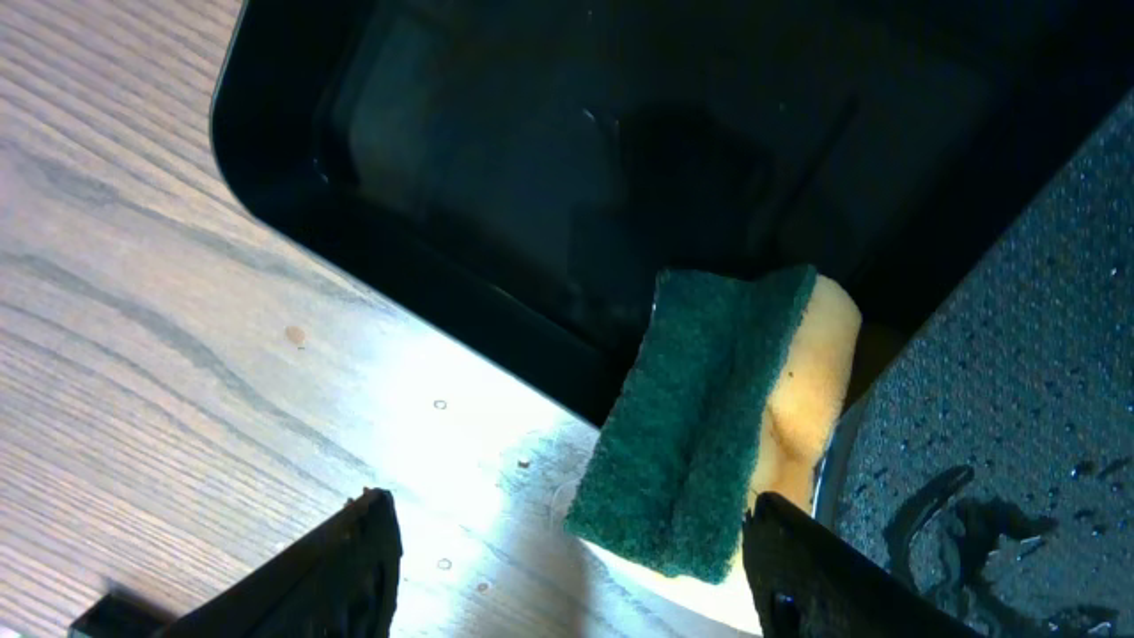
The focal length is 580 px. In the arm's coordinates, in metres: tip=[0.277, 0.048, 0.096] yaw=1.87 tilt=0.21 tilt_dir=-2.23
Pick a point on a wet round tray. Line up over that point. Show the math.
Wet round tray: at (1026, 390)
Where the gripper would land: (607, 330)
Offset right in the image ≈ 0.134 m
Offset up in the image ≈ -0.012 m
Image right, in the arm's axes = (cos(yaw), sin(yaw)) = (cos(1.87), sin(1.87)) = (-0.295, 0.956)
Image up, in the arm's axes = (-sin(yaw), cos(yaw)) = (-0.956, -0.295)
Move = offset right * image right + offset up * image up = 0.134 * (-0.295, 0.956) + (-0.012) * (-0.956, -0.295) = (-0.028, 0.132) m
Goal = tip + move = (0.277, 0.048) + (-0.028, 0.132) = (0.249, 0.180) m
Length of the move = sqrt((-0.028)^2 + 0.132^2) = 0.135 m
Lined up already (within 0.02 m)? 0.135 >= 0.02, so no
